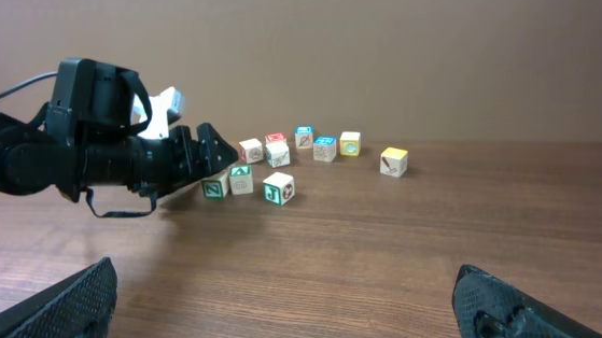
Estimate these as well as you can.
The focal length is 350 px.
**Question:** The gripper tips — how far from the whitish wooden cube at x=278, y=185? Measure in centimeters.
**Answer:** ~36.1 centimeters.

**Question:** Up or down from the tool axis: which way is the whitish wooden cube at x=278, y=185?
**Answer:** Down.

